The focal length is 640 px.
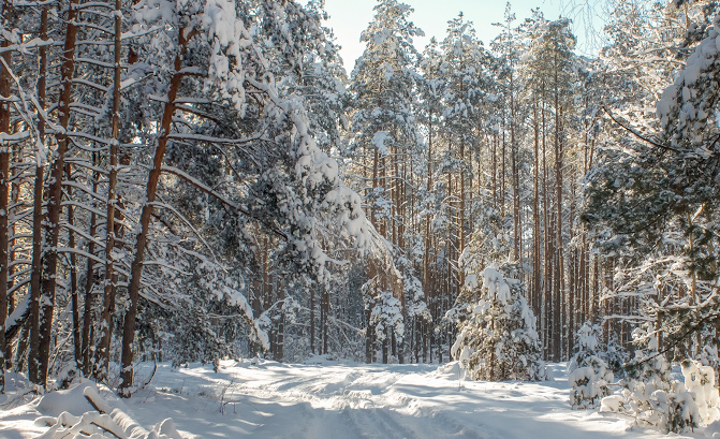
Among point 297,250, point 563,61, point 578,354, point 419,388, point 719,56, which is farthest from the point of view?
point 563,61

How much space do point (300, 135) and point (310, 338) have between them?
3190 cm

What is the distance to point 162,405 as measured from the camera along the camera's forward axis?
470 inches

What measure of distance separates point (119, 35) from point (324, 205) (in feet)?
15.1

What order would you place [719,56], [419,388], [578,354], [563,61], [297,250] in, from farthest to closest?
[563,61] → [419,388] → [578,354] → [297,250] → [719,56]

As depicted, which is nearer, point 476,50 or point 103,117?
point 103,117

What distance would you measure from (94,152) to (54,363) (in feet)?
24.5

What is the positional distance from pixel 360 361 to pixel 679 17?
93.3 feet

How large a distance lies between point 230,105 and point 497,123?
81.7 feet

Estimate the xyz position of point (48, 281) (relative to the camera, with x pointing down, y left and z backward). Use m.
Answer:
(1.12, 5.67, -13.08)

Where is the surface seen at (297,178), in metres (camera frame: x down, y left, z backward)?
(-0.67, 0.95, -10.59)

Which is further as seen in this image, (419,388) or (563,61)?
(563,61)

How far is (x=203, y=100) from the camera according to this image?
1155 centimetres

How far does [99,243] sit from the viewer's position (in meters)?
11.5

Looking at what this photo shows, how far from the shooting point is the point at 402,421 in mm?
11600

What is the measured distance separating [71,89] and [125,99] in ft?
7.71

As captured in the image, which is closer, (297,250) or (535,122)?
(297,250)

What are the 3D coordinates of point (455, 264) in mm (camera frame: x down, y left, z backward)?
(1929, -4177, -27310)

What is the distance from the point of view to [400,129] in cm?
3067

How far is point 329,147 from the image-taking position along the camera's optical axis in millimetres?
15962

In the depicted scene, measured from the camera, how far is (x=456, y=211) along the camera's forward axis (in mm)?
33837

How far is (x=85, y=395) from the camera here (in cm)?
887

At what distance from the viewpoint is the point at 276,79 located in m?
12.3
